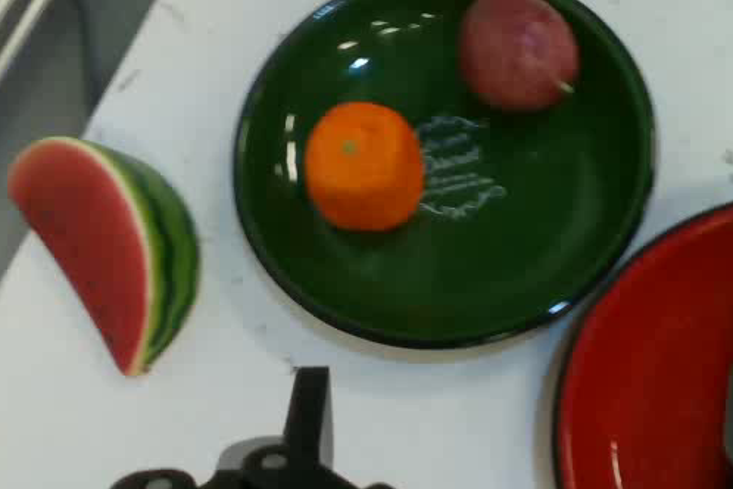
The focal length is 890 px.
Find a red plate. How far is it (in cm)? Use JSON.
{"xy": [655, 396], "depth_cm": 42.7}
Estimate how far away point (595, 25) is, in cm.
47.9
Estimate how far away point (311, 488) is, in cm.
12.2
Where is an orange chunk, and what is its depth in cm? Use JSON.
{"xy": [364, 164], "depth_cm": 45.1}
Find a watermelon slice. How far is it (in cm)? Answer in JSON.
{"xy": [109, 251], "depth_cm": 47.1}
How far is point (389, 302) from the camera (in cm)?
46.7
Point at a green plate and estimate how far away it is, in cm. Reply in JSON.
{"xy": [479, 279], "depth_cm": 46.7}
